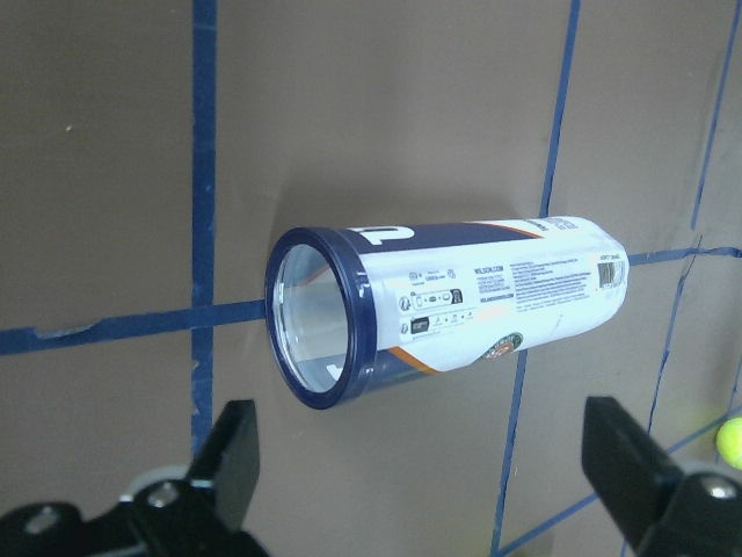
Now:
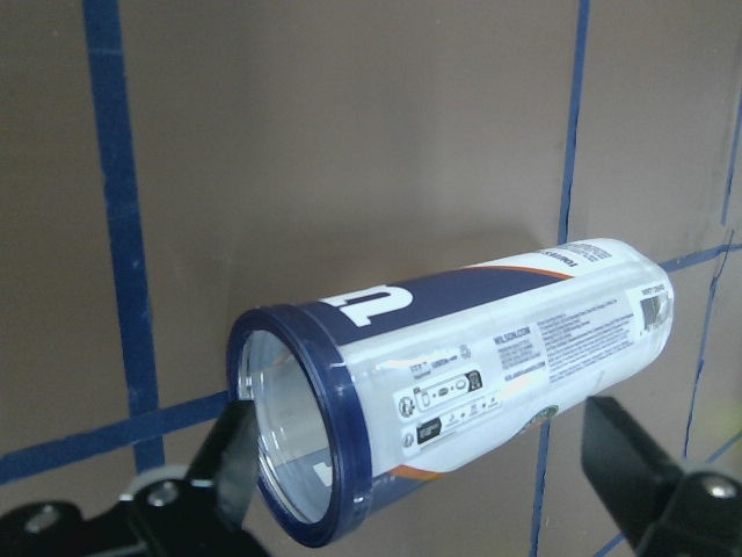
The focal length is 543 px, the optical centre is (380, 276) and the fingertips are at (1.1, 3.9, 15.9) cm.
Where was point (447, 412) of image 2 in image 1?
[434, 314]
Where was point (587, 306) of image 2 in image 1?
[551, 260]
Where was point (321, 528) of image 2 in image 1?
[330, 395]
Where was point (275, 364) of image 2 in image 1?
[301, 284]
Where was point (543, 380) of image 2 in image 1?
[510, 308]
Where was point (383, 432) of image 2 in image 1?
[386, 317]
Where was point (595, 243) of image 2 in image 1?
[567, 218]
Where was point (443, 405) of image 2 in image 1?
[431, 309]
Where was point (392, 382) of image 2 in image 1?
[395, 284]
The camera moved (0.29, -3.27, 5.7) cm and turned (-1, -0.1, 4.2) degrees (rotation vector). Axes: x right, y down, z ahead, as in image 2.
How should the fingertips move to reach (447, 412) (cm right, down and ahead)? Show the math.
Match in image 1: (434, 314)
Lens distortion: small
Without the rotation = (434, 314) rotated by (1, 0.1, -4.2) degrees = (437, 300)
Shift in y = 300 - 412 = -112 px
Pixels from centre = 300 - 276 = 24 px
Depth = (focal length × move down - pixels from centre × move ahead) / shift = (543 × (-3.27) - 24 × 5.7) / (-112) = (-1775.61 - 136.8) / (-112) = -1912.41 / (-112) = 17.1 cm
Right of the camera = (x - centre x) × depth / focal length = (447 - 380) × 17.1 / 543 = 2.1 cm
Down from the camera = (y - centre y) × depth / focal length = (412 - 276) × 17.1 / 543 = 4.3 cm
Offset = (right, down, depth) - fingertips = (2.1, 4.3, 17.1) - (1.1, 3.9, 15.9) = (1.0, 0.4, 1.2) cm
Between the fingers? maybe
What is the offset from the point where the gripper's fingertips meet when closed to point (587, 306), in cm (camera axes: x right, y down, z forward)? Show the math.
Match in image 1: (551, 260)
Lens distortion: small
Without the rotation = (551, 260) rotated by (1, 0.1, -4.2) degrees = (550, 238)
Shift in y = 238 - 306 = -68 px
Pixels from centre = 238 - 276 = -38 px
Depth = (focal length × move down - pixels from centre × move ahead) / shift = (543 × (-3.27) - (-38) × 5.7) / (-68) = (-1775.61 - (-216.6)) / (-68) = -1559.01 / (-68) = 22.9 cm
Right of the camera = (x - centre x) × depth / focal length = (587 - 380) × 22.9 / 543 = 8.7 cm
Down from the camera = (y - centre y) × depth / focal length = (306 - 276) × 22.9 / 543 = 1.3 cm
Offset = (right, down, depth) - fingertips = (8.7, 1.3, 22.9) - (1.1, 3.9, 15.9) = (7.6, -2.6, 7.0) cm
Between the fingers? no
